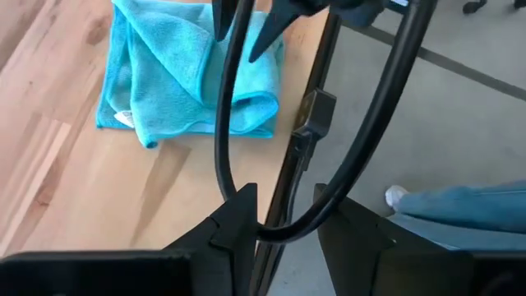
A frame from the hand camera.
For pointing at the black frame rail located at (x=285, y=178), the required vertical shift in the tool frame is down.
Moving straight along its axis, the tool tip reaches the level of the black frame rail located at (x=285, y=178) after 18.7 cm.
